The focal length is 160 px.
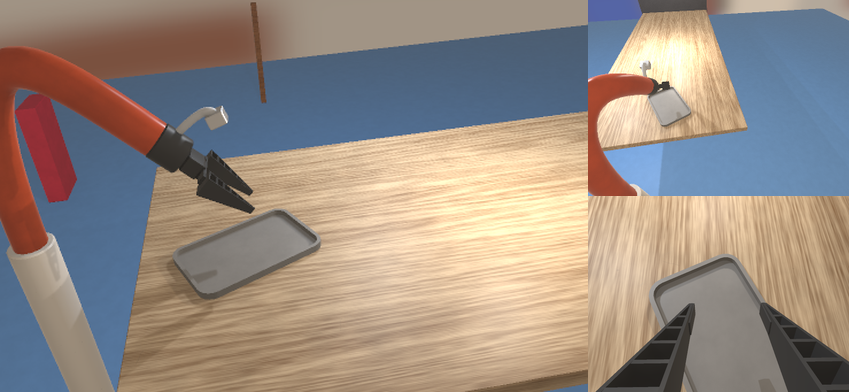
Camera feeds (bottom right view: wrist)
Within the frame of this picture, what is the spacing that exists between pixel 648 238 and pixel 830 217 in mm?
376

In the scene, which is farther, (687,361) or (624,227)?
(624,227)

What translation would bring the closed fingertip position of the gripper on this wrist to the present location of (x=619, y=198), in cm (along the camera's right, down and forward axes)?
(-20.7, -20.4, 16.7)

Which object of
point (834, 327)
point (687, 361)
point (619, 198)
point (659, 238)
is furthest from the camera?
point (619, 198)

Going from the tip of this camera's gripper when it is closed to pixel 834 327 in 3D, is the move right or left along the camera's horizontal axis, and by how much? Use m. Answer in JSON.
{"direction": "right", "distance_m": 0.182}

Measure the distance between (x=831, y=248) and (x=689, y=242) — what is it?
27.6 centimetres

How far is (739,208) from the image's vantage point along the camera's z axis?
330mm

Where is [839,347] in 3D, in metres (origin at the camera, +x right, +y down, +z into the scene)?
(0.190, 0.084, 0.250)

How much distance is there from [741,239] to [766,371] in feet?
0.756

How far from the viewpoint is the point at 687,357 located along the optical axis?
22.8 centimetres

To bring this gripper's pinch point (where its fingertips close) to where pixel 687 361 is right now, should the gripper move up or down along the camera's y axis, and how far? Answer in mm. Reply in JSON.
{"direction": "down", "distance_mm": 82}

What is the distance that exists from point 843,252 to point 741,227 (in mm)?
207

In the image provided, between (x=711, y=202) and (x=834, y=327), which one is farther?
(x=711, y=202)

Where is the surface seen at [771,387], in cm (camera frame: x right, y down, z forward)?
(7.5, 13.1, 22.2)

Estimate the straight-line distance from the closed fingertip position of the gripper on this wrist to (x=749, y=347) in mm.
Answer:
115

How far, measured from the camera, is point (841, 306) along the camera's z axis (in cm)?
27.3

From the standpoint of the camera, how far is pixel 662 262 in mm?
278

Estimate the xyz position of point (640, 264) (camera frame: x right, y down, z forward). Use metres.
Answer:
(-0.134, -0.051, 0.274)

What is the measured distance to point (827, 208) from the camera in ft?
1.136

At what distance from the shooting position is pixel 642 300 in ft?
0.831

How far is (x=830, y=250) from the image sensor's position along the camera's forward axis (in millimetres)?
310

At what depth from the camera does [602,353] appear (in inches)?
8.86

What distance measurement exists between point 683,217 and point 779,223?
0.194 meters

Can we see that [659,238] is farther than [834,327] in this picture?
Yes

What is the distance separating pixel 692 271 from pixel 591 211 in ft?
0.775

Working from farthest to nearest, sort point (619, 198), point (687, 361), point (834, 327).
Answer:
point (619, 198) > point (834, 327) > point (687, 361)

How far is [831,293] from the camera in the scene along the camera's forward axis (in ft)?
0.917
